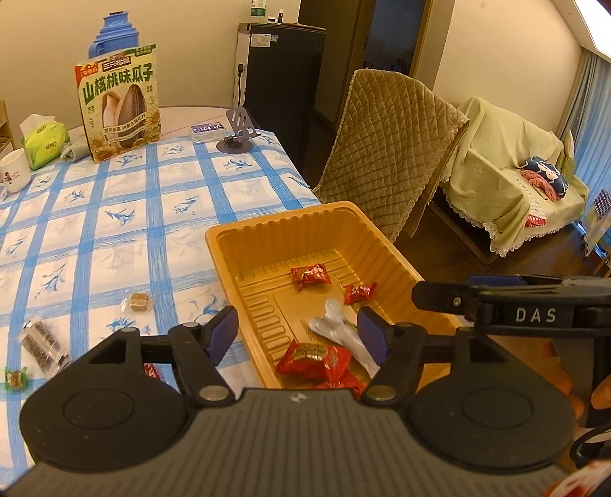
Query: How far is the orange plastic tray at (244,237) from where the picture was taken?
(A) 225 mm
(B) 147 mm
(C) 96 mm
(D) 345 mm
Result: D
Query: Estimate the camera's range to the quilted chair at (390,149).
(A) 808 mm
(B) 1527 mm
(C) 427 mm
(D) 226 mm
Result: A
Query: nearer the camera? the brown candy at (138,302) or the phone stand at (239,130)
(A) the phone stand
(B) the brown candy
Result: B
Query: Quick one: depth of the red packet at (309,359)?
(A) 163 mm
(B) 257 mm
Result: B
Query: The silver wrapper at (336,321) and the spot at (171,234): how much farther off is the second one?
(A) 99 mm
(B) 172 mm
(C) 299 mm
(D) 520 mm
Result: A
Query: What's the distance from my viewpoint to the sunflower-seed bag at (118,103)?
(A) 491 mm
(B) 317 mm
Result: A
Query: Please report the distance between the lens and the spot at (418,102).
(A) 1373 mm
(B) 966 mm
(C) 680 mm
(D) 1951 mm
Result: C
Query: What is the distance between the orange plastic tray at (244,237) and the red packet at (309,359), measured point to point?
(A) 166 mm
(B) 77 mm
Result: A
